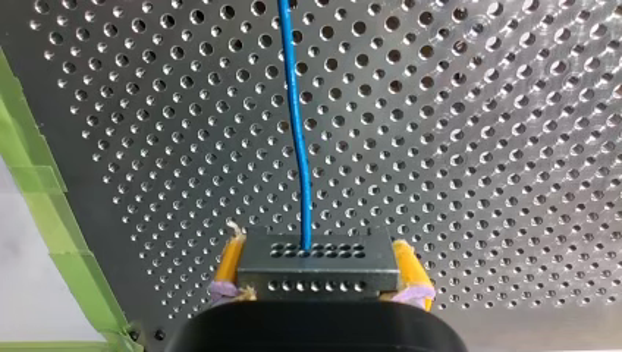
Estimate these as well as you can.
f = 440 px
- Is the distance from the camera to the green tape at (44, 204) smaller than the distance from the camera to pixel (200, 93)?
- nope
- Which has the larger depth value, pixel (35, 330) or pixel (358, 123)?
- pixel (35, 330)
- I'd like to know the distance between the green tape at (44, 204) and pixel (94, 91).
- 4.9 inches
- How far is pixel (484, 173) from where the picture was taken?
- 12.7 inches
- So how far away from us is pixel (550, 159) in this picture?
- 12.3 inches
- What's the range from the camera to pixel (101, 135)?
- 13.1 inches
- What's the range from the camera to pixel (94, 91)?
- 12.3 inches
